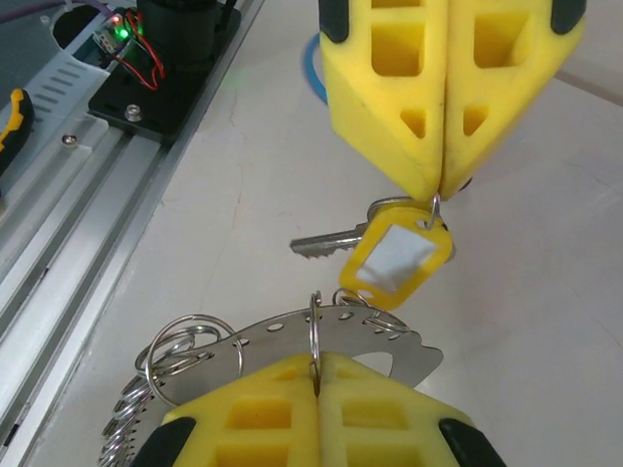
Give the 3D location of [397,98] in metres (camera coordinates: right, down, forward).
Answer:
(0.017, -0.027, 0.079)

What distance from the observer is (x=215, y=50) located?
367 millimetres

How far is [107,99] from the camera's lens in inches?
12.03

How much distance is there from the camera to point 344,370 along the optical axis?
8.2cm

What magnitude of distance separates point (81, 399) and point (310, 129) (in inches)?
10.82

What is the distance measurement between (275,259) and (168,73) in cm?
18.8

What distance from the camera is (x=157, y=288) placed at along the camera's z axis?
0.255 m

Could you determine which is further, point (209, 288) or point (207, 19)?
point (207, 19)

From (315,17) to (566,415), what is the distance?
46.9 centimetres

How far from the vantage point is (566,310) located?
0.349m

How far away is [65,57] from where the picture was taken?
328 millimetres

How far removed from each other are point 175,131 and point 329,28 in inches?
10.21

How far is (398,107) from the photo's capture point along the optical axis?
0.080 m

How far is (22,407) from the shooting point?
0.205 metres

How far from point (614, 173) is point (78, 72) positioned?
595 mm

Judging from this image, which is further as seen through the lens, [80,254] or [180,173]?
[180,173]

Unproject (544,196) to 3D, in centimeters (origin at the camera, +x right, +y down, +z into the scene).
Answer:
(25.1, -4.0, 42.2)

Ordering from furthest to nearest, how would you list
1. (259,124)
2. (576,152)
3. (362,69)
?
1. (576,152)
2. (259,124)
3. (362,69)

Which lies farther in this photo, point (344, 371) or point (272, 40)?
point (272, 40)

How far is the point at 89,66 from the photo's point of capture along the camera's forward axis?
1.083 feet

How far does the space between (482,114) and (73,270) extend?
0.253 m

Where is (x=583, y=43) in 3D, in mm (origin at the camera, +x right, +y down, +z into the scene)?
(402, -281, 579)

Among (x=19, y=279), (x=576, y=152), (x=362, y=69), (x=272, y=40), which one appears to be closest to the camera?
(x=362, y=69)
